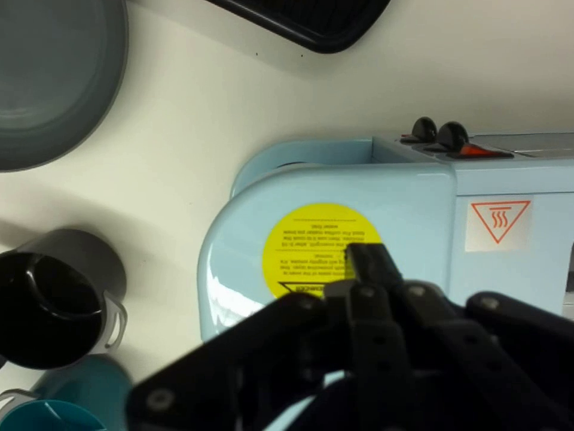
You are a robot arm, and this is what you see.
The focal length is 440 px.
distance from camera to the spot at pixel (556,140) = 0.322 m.
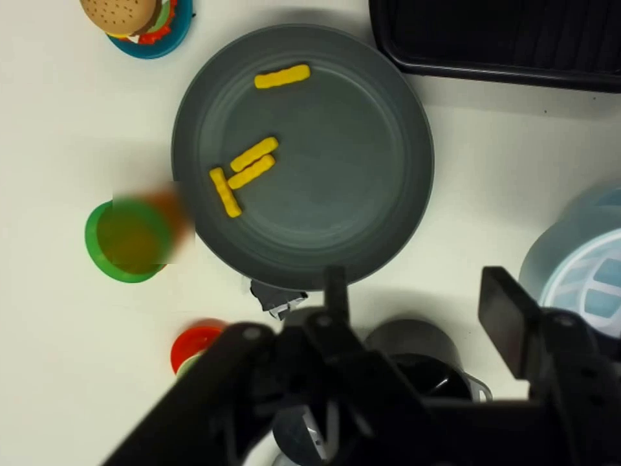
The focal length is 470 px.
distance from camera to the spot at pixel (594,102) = 0.419 m.
